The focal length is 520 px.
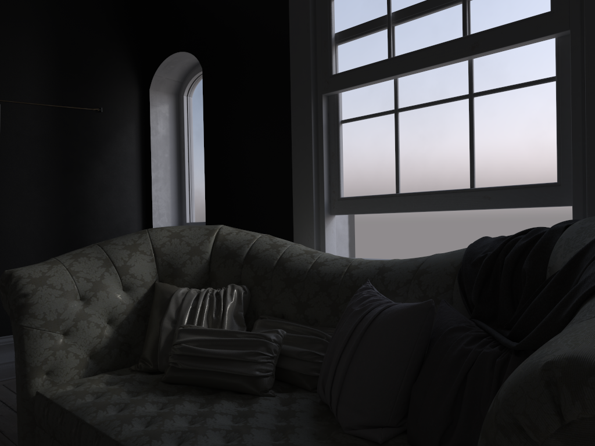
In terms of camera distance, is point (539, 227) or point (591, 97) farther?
point (591, 97)

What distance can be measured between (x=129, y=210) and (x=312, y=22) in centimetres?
247

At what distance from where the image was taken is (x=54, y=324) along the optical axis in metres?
2.37

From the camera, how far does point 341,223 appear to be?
3395 millimetres

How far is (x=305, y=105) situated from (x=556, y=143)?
1451 mm

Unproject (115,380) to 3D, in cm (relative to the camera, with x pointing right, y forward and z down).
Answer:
(-81, 230, 65)

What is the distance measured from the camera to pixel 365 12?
2.87 metres

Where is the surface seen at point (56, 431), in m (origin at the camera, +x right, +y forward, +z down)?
(-0.96, 2.05, 0.79)

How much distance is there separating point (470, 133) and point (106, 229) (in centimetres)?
323

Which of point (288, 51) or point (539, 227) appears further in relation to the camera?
point (288, 51)

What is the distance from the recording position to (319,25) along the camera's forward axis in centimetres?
307

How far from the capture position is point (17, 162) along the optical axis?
157 inches

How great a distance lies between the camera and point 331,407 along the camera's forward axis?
5.86 feet

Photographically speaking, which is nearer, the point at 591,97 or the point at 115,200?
the point at 591,97

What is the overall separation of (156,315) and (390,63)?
1767 millimetres

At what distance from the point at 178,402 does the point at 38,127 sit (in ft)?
10.0

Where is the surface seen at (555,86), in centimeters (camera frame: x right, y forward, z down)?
(111, 223, -64)

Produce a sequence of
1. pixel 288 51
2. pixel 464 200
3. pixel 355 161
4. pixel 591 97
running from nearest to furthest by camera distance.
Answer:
pixel 591 97, pixel 464 200, pixel 355 161, pixel 288 51

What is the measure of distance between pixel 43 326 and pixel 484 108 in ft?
7.49

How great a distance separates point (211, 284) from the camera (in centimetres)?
278

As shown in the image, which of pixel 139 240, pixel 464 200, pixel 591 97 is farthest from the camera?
pixel 139 240

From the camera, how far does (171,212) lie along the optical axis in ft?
15.9

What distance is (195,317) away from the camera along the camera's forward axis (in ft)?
7.96
